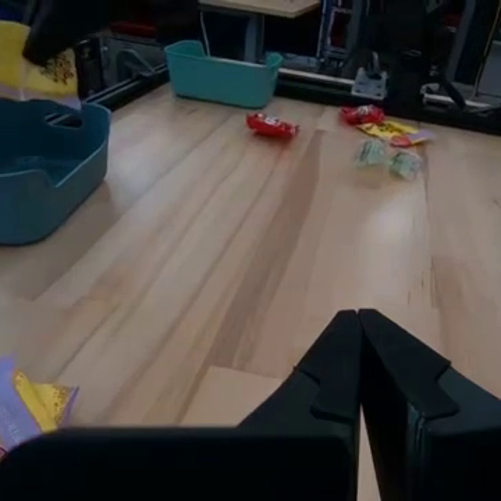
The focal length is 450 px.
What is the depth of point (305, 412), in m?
0.061
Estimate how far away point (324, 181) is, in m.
0.469
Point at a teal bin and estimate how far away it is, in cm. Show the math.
Pixel: (220, 81)
Endpoints: (169, 66), (276, 83)
Span in pixels = √((276 − 169)² + (83 − 66)²) = 108 px
Actual span ≈ 14.7 cm
Depth = focal length × actual span / span in pixels = 450 × 14.7 / 108 = 61.2 cm
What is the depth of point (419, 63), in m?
0.649
